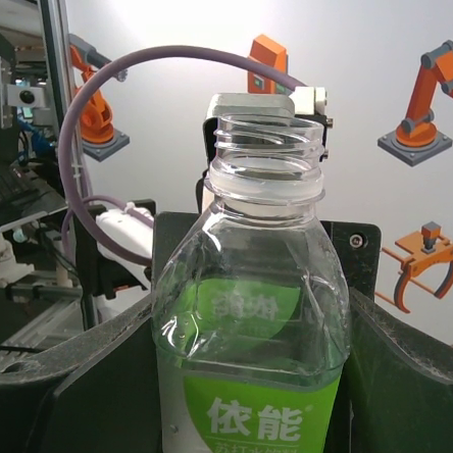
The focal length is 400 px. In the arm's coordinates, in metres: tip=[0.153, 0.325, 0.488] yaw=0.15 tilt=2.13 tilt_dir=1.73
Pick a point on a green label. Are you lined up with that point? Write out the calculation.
Green label: pixel (263, 431)
Where the gripper would land if it went straight down: (257, 294)
Gap right in the picture ≈ 0.003 m
Gap up in the picture ≈ -0.045 m
Picture right, in the arm's axes = (cos(yaw), sin(yaw)) = (cos(0.15), sin(0.15)) = (0.989, 0.149)
Picture up, in the arm's axes = (-sin(yaw), cos(yaw)) = (-0.149, 0.989)
Move = gap right × picture right + gap up × picture up = 0.003 × (0.989, 0.149) + (-0.045) × (-0.149, 0.989) = (0.010, -0.044) m
Target = tip + move = (0.153, 0.325) + (0.010, -0.044) = (0.163, 0.281) m
Length of the move = √(0.010² + (-0.044)²) = 0.045 m
Lined up (within 0.02 m)? 0.045 ≥ 0.02, so no
